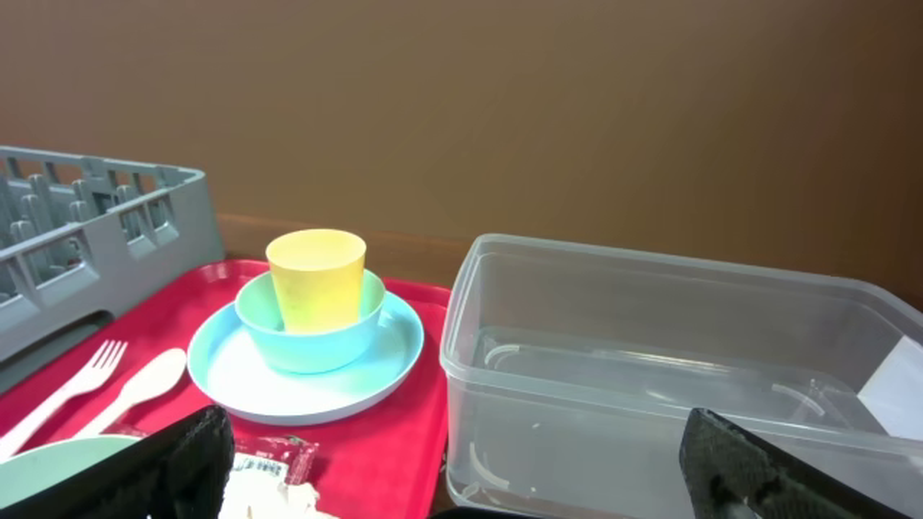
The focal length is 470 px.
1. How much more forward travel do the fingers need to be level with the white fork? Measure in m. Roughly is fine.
For the fingertips to be even with the white fork, the arm must advance 0.21 meters.
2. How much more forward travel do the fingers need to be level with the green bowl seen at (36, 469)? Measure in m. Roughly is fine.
For the fingertips to be even with the green bowl seen at (36, 469), the arm must advance 0.10 meters.
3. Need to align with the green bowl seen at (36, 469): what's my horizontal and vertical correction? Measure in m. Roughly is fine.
To aim the arm at the green bowl seen at (36, 469), jog it 0.21 meters left and 0.12 meters down.
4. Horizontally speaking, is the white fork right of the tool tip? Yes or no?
no
